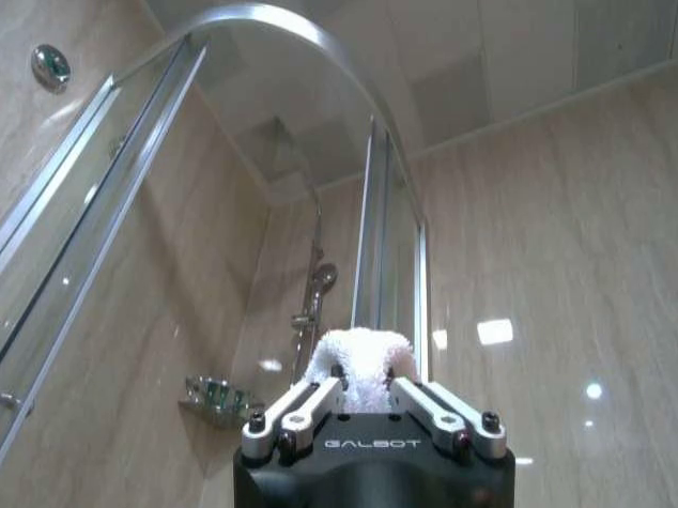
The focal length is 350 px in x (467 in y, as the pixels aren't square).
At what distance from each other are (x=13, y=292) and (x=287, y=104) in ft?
3.49

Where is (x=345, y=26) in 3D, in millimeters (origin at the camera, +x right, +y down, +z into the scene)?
(26, -653, 1332)

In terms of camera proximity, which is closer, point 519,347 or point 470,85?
point 519,347

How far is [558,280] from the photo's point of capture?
3.513 feet

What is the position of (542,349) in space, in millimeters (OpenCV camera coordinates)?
(594, 208, 998)

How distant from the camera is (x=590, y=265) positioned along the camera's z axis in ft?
3.44

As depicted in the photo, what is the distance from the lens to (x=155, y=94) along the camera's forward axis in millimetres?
899

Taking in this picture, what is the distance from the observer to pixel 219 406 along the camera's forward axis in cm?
128.6

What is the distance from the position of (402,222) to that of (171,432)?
991mm

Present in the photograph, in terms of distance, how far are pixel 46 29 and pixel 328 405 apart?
4.625 feet

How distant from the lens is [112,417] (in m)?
1.06

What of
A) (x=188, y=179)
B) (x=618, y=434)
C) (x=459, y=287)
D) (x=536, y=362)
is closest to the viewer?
(x=618, y=434)

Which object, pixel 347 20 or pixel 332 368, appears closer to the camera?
pixel 332 368

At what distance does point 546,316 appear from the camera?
1.04 metres

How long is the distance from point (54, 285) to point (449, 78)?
4.434ft

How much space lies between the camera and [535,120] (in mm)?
1412

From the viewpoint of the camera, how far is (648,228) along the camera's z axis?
3.347ft
